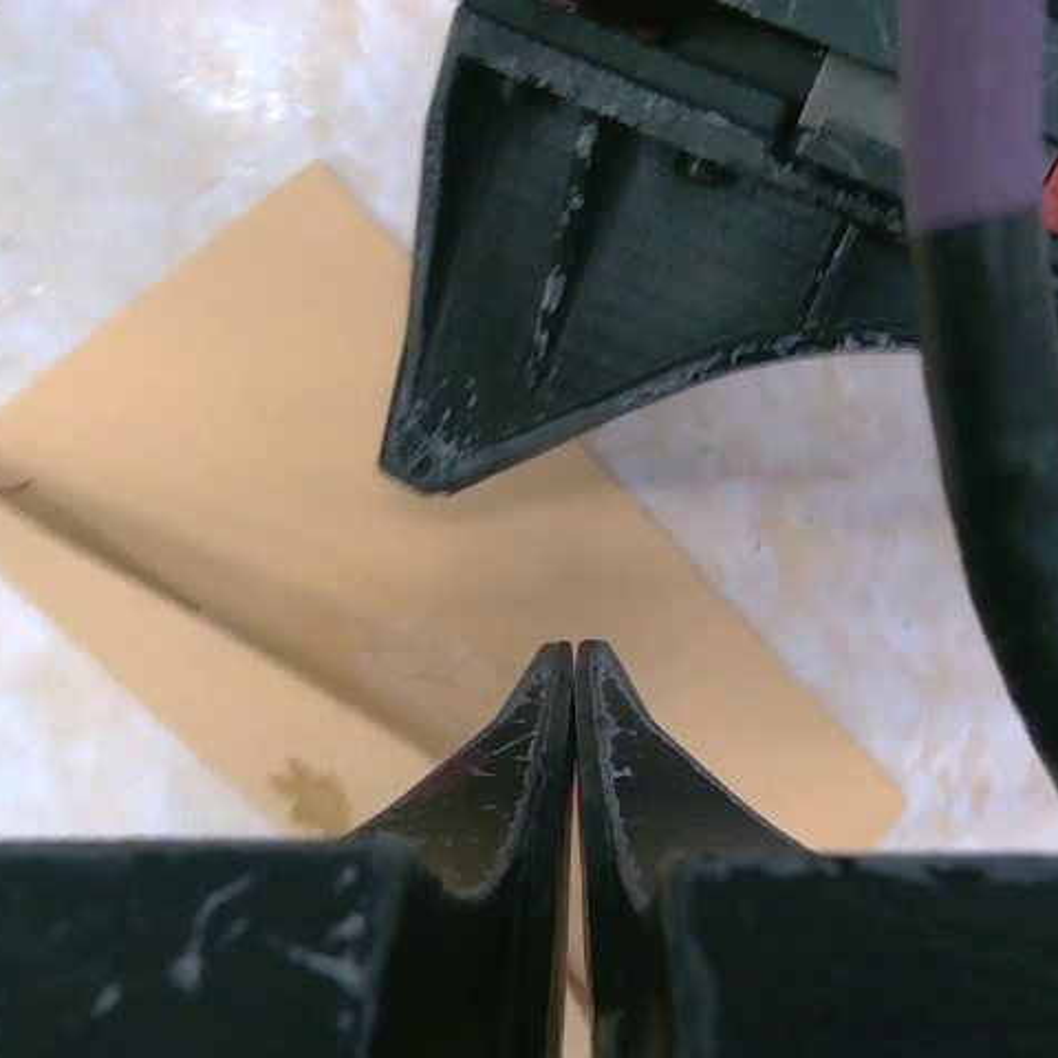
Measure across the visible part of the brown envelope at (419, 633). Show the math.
True size ≈ 11.0 cm
Edge pixels: (245, 795), (599, 467)
Size in the image = √((599 − 245)² + (795 − 467)²) = 483 px
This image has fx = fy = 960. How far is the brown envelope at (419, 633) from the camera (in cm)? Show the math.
Depth = focal length × true size / size in the image = 960 × 11.0 / 483 = 21.9 cm
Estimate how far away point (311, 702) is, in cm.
21.2
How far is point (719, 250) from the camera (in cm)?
14.2
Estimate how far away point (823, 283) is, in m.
0.133
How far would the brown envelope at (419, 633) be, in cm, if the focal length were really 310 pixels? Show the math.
Depth = focal length × true size / size in the image = 310 × 11.0 / 483 = 7.1 cm
